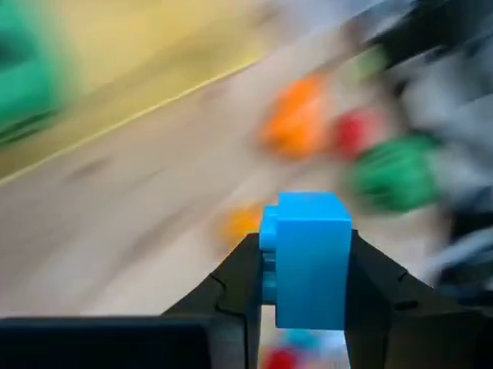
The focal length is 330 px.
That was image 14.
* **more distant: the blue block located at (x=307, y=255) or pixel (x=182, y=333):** the blue block located at (x=307, y=255)
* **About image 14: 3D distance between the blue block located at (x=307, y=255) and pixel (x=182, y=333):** 55 mm
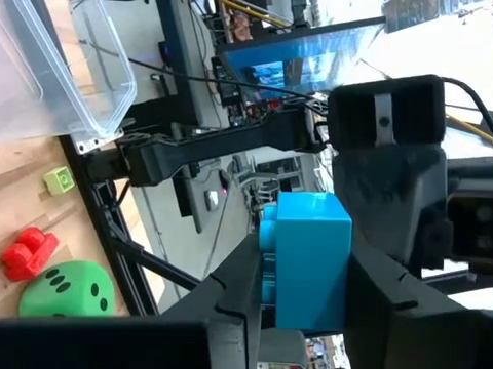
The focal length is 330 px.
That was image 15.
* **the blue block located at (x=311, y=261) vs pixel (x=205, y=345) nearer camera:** pixel (x=205, y=345)
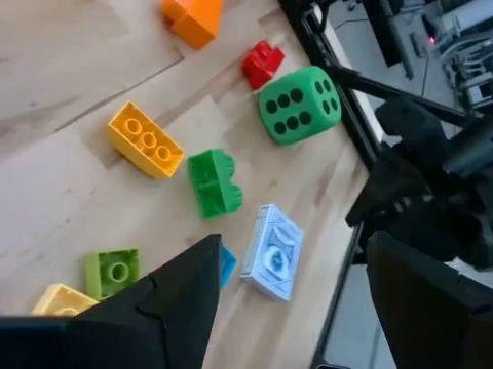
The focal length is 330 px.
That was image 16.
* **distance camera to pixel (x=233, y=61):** 420 mm
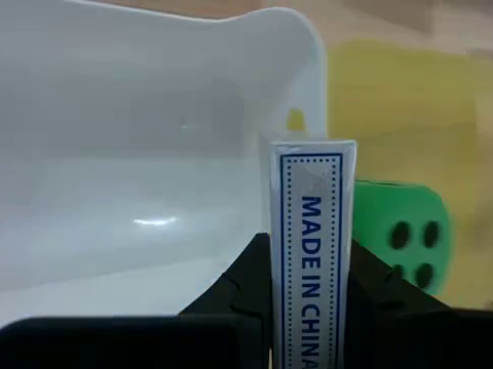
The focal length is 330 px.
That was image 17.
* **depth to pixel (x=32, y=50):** 170 mm
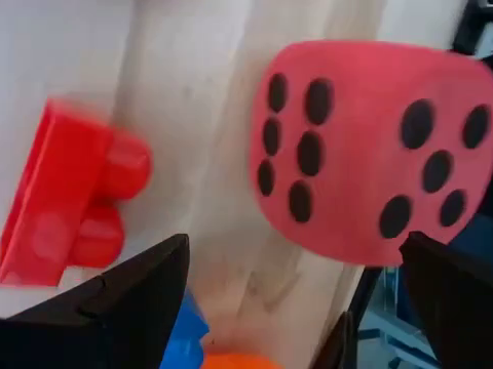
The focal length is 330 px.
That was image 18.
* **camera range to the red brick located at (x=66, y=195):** 115 mm
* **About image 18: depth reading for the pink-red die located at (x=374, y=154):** 103 mm
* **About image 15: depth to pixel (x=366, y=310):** 68 mm
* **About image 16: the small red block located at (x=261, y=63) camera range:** 422 mm
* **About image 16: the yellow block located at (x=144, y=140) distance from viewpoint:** 282 mm
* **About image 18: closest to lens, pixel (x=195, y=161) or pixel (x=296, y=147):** pixel (x=296, y=147)
